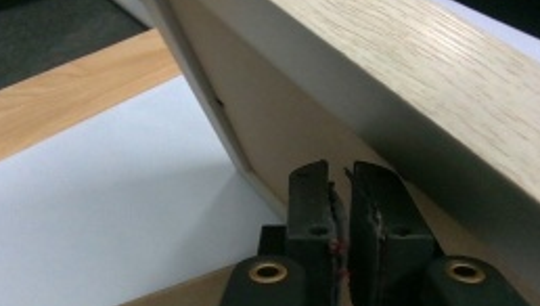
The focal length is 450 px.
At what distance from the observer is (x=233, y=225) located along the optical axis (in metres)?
0.276

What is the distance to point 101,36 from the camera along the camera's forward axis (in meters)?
1.545

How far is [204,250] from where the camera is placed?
0.262 m

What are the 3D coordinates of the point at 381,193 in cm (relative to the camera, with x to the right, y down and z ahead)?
(2.3, 0.8, 8.9)

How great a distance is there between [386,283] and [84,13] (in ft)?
5.813

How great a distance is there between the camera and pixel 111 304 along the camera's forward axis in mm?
235

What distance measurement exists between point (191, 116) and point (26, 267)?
0.151 metres

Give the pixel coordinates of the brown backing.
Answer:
(294, 133)

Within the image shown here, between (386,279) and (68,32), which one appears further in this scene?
(68,32)

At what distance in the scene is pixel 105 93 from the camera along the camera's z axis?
390mm

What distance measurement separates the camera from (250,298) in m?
0.063

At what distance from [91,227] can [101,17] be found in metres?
1.525

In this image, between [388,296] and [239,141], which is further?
[239,141]

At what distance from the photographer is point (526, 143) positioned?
7.1 cm

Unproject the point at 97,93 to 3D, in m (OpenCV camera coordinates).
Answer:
(-0.143, -0.049, 0.389)

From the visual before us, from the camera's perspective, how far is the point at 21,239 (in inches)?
10.27

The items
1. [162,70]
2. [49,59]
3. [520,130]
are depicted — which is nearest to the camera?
[520,130]

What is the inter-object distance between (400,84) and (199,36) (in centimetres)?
13.6
